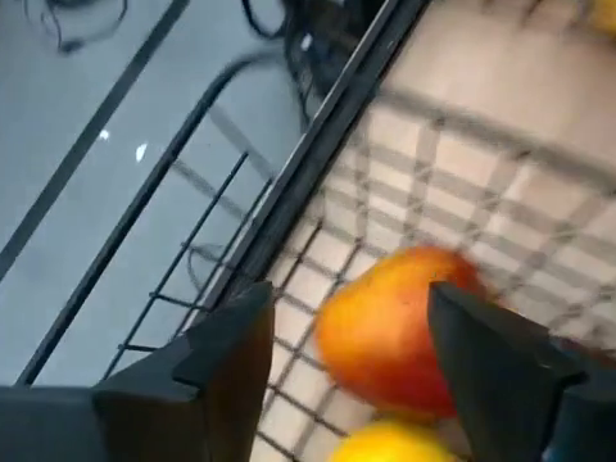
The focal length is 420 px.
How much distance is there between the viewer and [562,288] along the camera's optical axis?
0.721 ft

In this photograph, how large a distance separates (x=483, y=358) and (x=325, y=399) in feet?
0.57

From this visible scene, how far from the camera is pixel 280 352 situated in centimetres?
25.0

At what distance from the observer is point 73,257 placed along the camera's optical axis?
4.436 feet

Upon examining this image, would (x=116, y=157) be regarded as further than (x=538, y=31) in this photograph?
Yes

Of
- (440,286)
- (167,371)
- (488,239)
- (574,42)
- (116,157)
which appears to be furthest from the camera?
(116,157)

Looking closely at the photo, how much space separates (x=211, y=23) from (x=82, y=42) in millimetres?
549

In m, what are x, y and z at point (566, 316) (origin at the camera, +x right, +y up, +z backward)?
(0.137, -0.045, -0.216)

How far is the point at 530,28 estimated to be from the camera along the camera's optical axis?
0.27 meters

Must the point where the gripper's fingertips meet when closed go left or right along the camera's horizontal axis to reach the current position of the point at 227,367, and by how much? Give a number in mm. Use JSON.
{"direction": "left", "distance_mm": 25}

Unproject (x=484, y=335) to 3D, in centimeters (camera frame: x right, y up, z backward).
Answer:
(3.3, -2.0, -7.7)

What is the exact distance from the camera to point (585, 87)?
248 mm

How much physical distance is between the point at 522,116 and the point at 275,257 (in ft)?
0.58

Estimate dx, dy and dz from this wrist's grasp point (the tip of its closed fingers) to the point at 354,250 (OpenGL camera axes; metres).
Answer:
(0.016, 0.008, -0.144)

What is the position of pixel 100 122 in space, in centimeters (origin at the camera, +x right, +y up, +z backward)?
(-73.4, 38.4, -148.2)

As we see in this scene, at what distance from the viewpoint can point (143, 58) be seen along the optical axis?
4.982ft

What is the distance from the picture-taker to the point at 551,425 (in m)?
0.06

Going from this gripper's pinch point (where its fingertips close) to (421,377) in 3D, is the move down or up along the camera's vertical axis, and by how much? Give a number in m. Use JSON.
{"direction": "down", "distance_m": 0.041}

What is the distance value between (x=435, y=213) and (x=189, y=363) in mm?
208

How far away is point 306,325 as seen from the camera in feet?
0.82

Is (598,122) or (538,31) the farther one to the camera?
(538,31)

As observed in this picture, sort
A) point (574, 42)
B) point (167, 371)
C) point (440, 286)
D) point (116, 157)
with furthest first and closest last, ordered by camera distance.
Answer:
point (116, 157)
point (574, 42)
point (440, 286)
point (167, 371)

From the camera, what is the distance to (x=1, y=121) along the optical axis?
5.296 feet

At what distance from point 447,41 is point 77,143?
1522 mm

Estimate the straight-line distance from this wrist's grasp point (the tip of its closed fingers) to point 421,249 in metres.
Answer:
0.11

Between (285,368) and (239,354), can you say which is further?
(285,368)

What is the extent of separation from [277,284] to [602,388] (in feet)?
0.70
